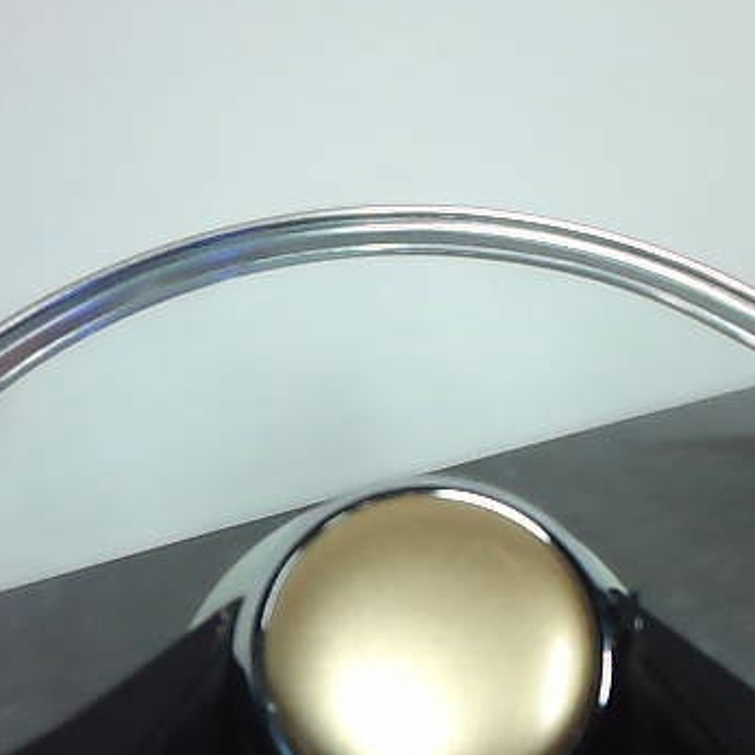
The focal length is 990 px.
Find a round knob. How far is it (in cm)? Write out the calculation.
Position in the image: (427, 636)
Edges: (267, 691), (600, 625)
Apparent size = √((600 − 267)² + (691 − 625)²) = 339 px
True size ≈ 3.4 cm
Distance from the camera = focal length × true size / apparent size = 990 × 3.4 / 339 = 9.9 cm
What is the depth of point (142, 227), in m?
0.68
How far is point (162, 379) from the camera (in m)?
0.76
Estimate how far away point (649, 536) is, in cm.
76.2
